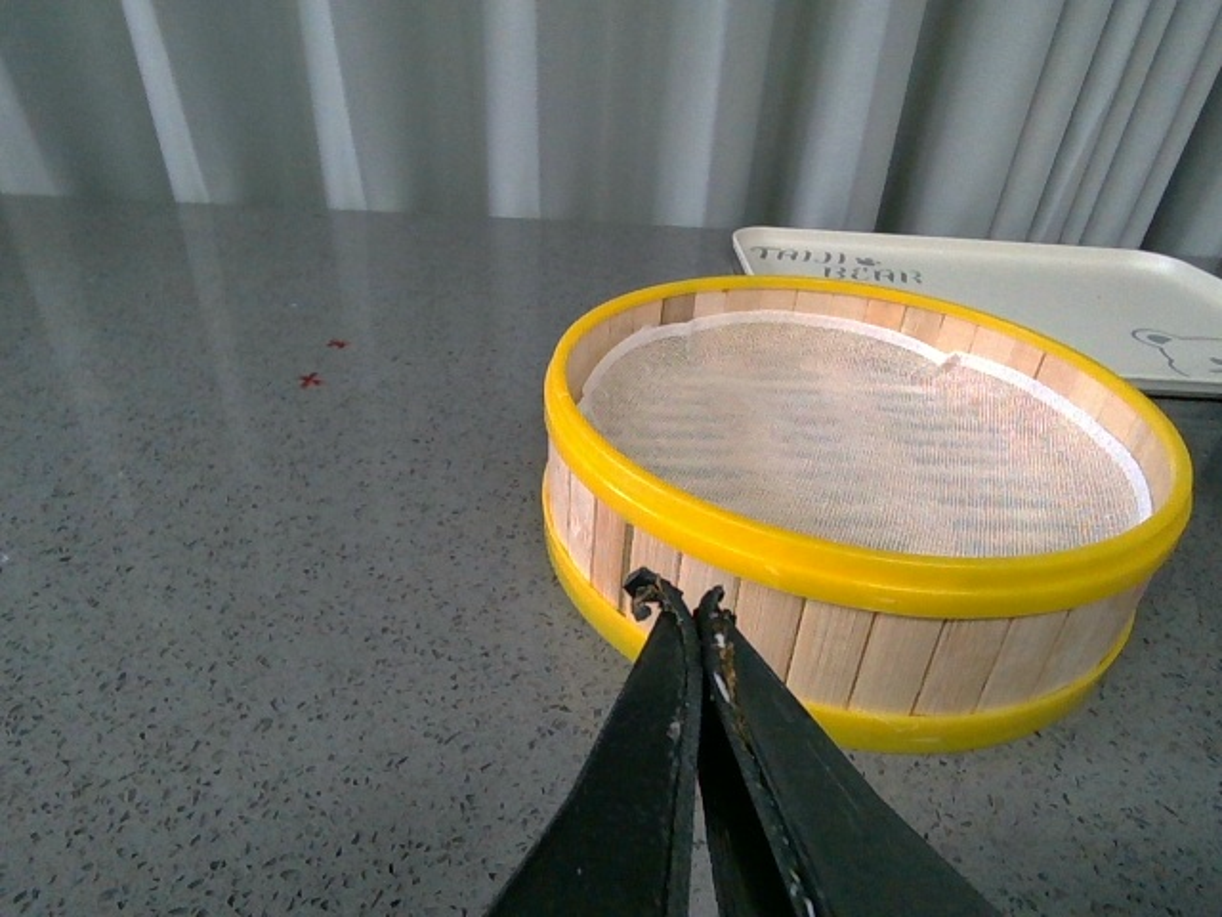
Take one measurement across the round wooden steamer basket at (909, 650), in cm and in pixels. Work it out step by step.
Real size ≈ 19.5 cm
Edges: (546, 378), (1133, 617)
Size in pixels = √((1133 - 546)² + (617 - 378)²) = 634 px
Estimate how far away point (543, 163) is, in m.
0.665
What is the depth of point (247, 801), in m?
0.193
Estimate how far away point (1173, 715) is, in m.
0.234
